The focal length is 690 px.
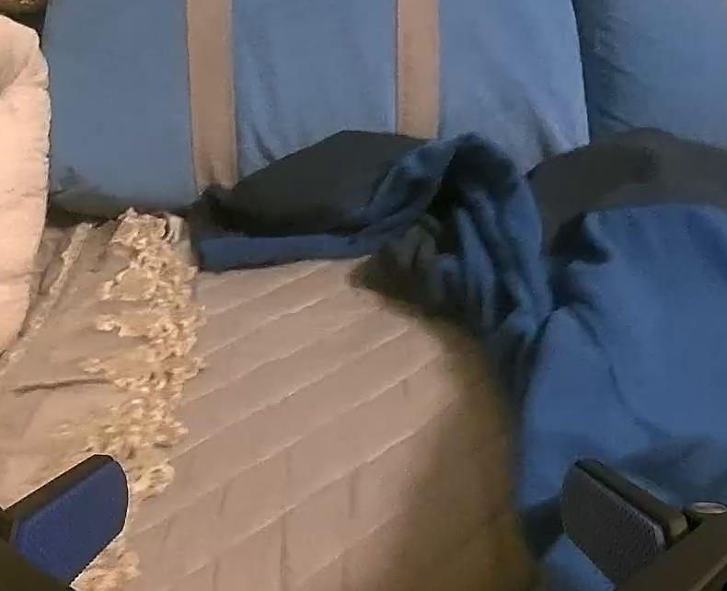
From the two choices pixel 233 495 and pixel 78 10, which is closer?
pixel 233 495

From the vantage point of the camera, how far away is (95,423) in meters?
0.41

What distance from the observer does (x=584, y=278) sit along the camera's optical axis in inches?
17.98

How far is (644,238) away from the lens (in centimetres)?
51.3

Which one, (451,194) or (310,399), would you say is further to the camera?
(451,194)

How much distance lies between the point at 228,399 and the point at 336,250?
7.88 inches

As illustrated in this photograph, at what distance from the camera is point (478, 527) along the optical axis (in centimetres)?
33.7

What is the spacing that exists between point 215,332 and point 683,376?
0.34 m

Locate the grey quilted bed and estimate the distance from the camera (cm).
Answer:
(317, 395), 44.1 cm

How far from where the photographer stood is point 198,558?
0.32 metres

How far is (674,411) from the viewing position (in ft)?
1.14

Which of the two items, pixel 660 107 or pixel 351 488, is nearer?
pixel 351 488

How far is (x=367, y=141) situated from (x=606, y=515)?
1.748 feet

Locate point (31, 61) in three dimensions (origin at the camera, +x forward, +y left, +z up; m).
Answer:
(0.560, 0.314, 0.223)

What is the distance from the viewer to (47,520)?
97 millimetres

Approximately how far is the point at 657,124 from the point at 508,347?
393 mm

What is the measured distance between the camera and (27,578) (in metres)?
0.07

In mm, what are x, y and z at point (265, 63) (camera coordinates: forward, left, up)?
(614, 93, 222)
